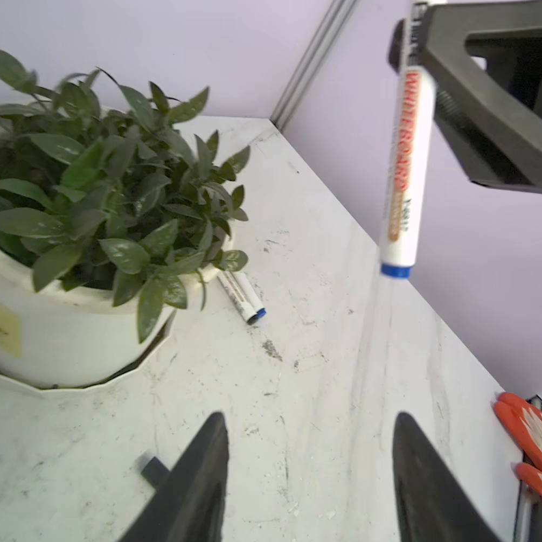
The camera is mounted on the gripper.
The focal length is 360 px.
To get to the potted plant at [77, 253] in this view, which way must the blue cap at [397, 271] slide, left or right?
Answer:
left
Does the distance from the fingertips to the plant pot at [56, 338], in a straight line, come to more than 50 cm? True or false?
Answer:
false
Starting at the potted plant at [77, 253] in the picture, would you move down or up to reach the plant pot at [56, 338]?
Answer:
down
